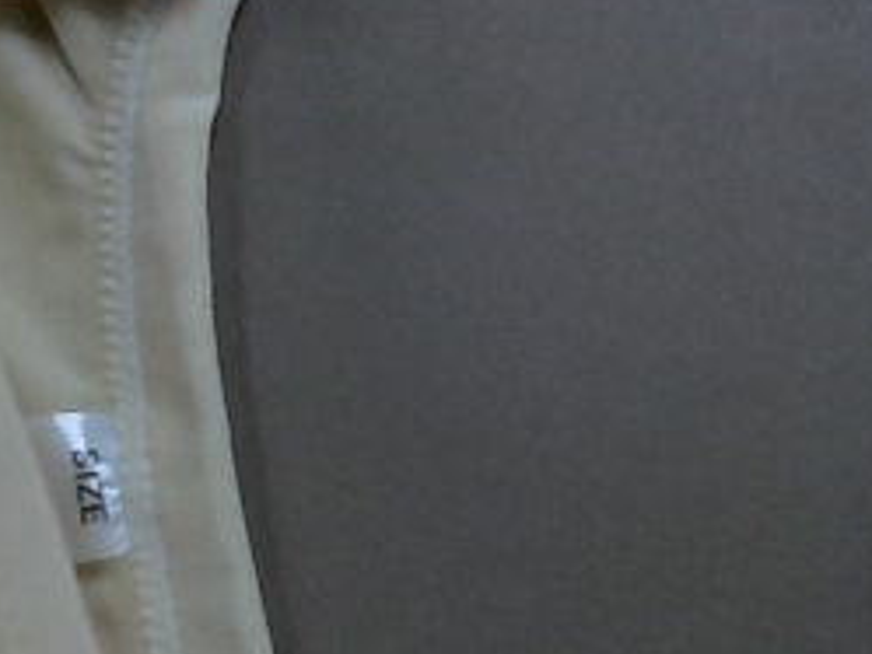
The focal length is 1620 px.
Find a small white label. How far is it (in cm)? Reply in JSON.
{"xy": [75, 442], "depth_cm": 22.3}
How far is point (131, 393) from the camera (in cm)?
22.5
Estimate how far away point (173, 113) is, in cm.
23.3
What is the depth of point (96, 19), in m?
0.24
